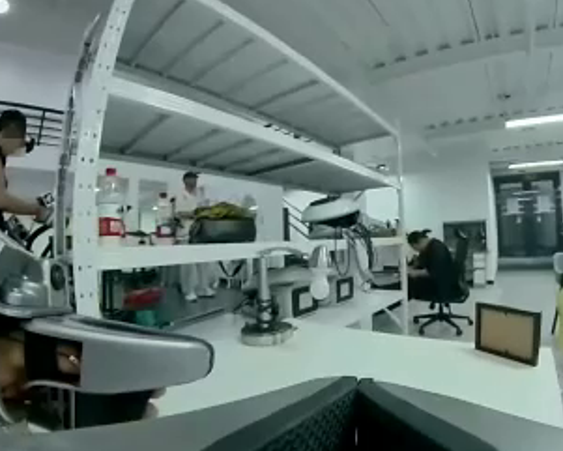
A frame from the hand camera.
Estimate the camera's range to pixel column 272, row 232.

about 4.75 m

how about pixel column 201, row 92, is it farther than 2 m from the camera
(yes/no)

no

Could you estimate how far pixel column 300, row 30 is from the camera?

about 2.30 m

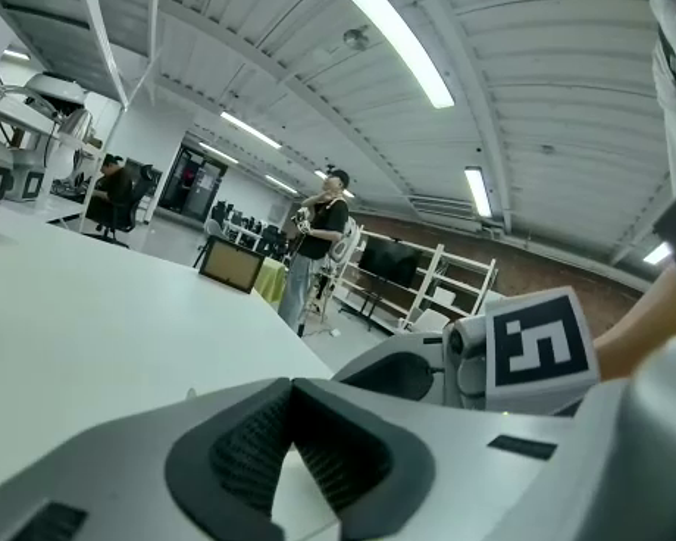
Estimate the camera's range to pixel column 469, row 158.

about 2.69 m

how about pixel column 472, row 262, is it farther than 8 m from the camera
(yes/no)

no

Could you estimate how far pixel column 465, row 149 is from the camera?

about 2.57 m

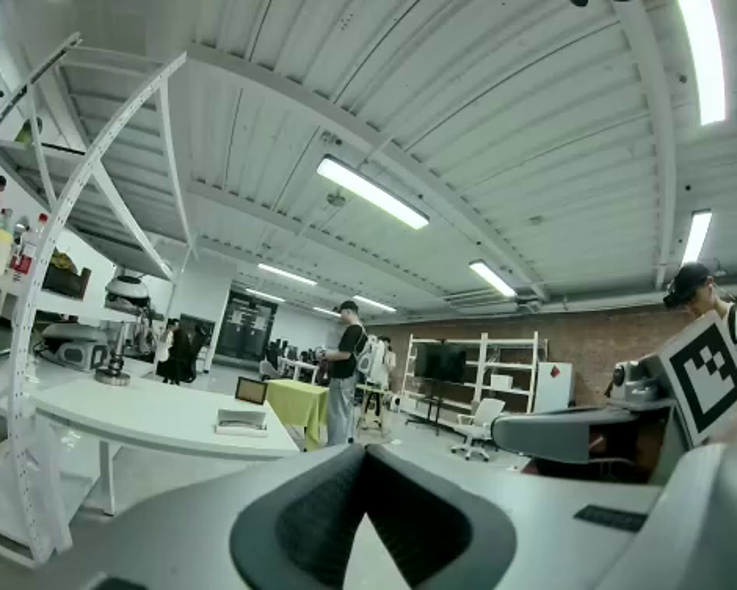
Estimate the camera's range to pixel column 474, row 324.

about 4.96 m

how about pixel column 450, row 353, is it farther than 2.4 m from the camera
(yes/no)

yes

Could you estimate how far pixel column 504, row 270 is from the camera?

about 3.64 m

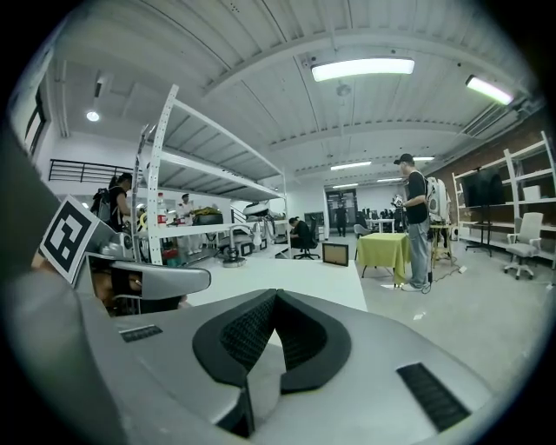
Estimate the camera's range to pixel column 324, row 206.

about 4.78 m

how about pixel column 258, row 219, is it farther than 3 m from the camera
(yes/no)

no

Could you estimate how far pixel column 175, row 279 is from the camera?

about 0.11 m

